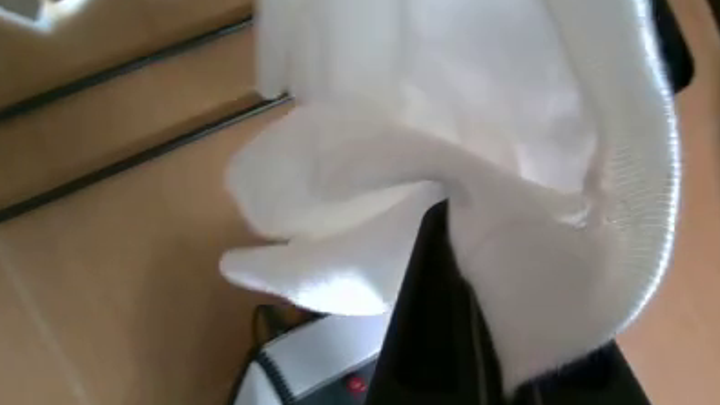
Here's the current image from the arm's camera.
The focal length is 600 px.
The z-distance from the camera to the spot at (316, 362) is 964 mm.
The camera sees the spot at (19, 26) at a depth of 1181 mm.
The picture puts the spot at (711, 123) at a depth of 1424 mm.
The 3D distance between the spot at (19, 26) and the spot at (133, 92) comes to 221 mm.
